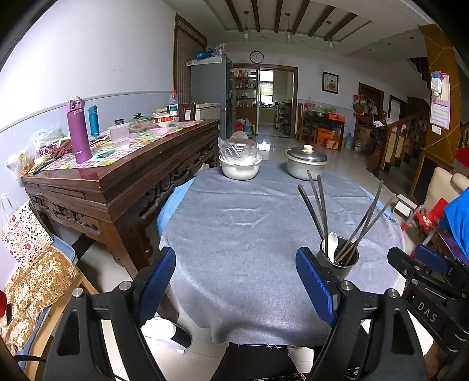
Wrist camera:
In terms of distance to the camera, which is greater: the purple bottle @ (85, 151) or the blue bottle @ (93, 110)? the blue bottle
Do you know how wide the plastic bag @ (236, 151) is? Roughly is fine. roughly 6 inches
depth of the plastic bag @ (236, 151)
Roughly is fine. roughly 27 inches
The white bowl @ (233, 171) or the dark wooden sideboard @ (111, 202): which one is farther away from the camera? the white bowl
